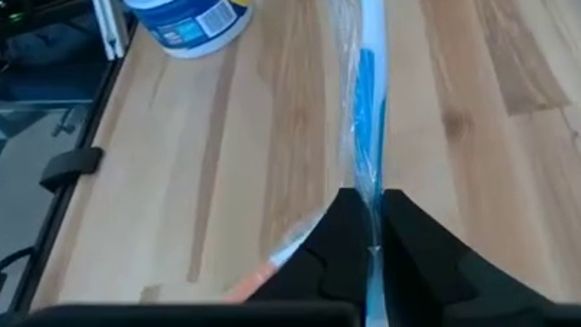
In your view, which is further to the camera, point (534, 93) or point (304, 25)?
point (304, 25)

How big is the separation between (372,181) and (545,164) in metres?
0.22

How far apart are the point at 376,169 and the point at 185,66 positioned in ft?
1.30

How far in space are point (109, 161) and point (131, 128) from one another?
1.45 inches

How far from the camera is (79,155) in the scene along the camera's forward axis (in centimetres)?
44.1

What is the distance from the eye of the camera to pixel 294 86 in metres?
0.40

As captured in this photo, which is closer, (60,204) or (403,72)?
(403,72)

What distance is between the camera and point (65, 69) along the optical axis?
1204mm

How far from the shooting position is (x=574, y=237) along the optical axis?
0.25 metres

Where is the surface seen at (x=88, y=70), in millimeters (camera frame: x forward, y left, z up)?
(1177, 497, 231)

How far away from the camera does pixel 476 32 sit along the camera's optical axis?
1.157 feet

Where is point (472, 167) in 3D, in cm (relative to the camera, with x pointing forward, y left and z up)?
(29.4, -11.8, -0.2)

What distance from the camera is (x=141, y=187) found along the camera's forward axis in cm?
39.8

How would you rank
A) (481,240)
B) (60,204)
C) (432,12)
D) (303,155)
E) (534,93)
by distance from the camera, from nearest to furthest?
(481,240) < (534,93) < (303,155) < (432,12) < (60,204)

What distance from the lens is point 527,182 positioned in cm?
27.4

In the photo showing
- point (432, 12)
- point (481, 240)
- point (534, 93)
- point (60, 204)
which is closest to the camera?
point (481, 240)

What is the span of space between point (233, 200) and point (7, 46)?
1.08 meters

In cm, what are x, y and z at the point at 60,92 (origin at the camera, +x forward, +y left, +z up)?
(118.1, 56.3, 17.7)

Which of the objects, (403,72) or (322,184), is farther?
(403,72)

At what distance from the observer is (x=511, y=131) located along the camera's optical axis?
11.65 inches

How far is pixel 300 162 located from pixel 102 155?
0.20 m

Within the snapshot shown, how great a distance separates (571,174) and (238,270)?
21.8 centimetres

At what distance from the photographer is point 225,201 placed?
0.36m
